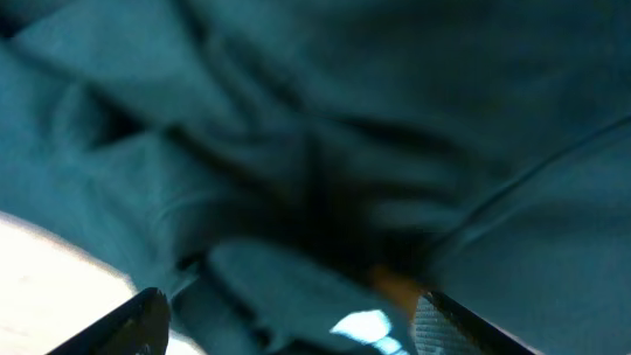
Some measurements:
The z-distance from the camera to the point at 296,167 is 0.148 meters.
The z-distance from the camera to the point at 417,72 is 0.129 meters.
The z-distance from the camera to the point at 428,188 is 0.140 meters.
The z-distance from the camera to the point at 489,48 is 0.124 meters.
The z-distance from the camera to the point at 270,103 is 0.143 meters.
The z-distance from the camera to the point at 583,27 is 0.116 meters.
